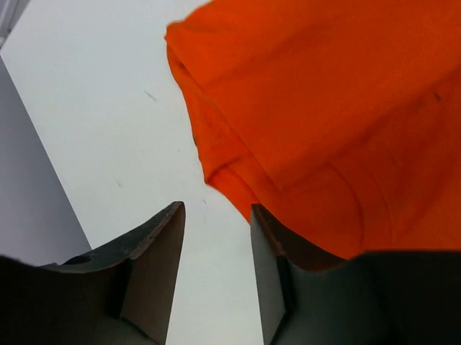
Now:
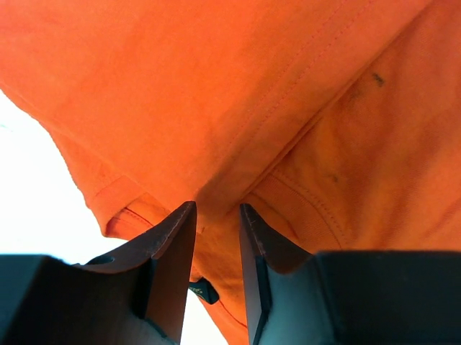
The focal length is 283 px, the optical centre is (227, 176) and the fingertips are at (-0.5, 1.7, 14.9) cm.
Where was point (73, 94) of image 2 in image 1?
[225, 75]
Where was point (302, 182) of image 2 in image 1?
[369, 161]
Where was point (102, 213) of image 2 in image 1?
[209, 165]
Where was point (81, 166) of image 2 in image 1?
[204, 127]
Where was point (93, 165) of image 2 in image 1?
[214, 128]
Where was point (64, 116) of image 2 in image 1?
[212, 88]
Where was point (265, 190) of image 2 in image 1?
[340, 162]
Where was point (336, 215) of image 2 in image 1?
[390, 189]
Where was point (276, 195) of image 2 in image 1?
[348, 168]
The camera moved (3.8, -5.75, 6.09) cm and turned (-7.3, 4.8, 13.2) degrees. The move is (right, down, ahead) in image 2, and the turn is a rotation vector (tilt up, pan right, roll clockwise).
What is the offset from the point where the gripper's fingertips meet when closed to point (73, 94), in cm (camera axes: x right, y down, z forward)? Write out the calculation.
Match in image 1: (225, 75)
Lens distortion: small
With the camera's turn undone = (225, 75) rotated by (7.3, -4.8, -13.2) degrees = (172, 38)
Parallax in x = 172 - 73 = 99 px
Pixels from centre = 172 - 227 = -55 px
Depth = (focal length * move right - pixels from centre * move ahead) / parallax = (283 * 3.8 - (-55) * 6.09) / 99 = (1075.4 - (-334.95)) / 99 = 1410.35 / 99 = 14.2 cm
Right of the camera = (x - centre x) * depth / focal length = (73 - 227) * 14.2 / 283 = -7.7 cm
Down from the camera = (y - centre y) * depth / focal length = (94 - 176) * 14.2 / 283 = -4.1 cm
From the fingertips = (right, down, depth) - fingertips = (-7.7, -4.1, 14.2) - (-0.5, 1.7, 14.9) = (-7.2, -5.8, -0.7) cm
Is that point where the fingertips would close? no
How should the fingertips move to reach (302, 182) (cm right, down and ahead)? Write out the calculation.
Match in image 1: (369, 161)
Lens distortion: small
With the camera's turn undone = (369, 161) rotated by (7.3, -4.8, -13.2) degrees = (332, 97)
Parallax in y = 97 - 182 = -85 px
Pixels from centre = 97 - 176 = -79 px
Depth = (focal length * move down - pixels from centre * move ahead) / parallax = (283 * (-5.75) - (-79) * 6.09) / (-85) = (-1627.25 - (-481.11)) / (-85) = -1146.14 / (-85) = 13.5 cm
Right of the camera = (x - centre x) * depth / focal length = (302 - 227) * 13.5 / 283 = 3.6 cm
Down from the camera = (y - centre y) * depth / focal length = (182 - 176) * 13.5 / 283 = 0.3 cm
From the fingertips = (right, down, depth) - fingertips = (3.6, 0.3, 13.5) - (-0.5, 1.7, 14.9) = (4.1, -1.4, -1.4) cm
Is that point where the fingertips would close? no
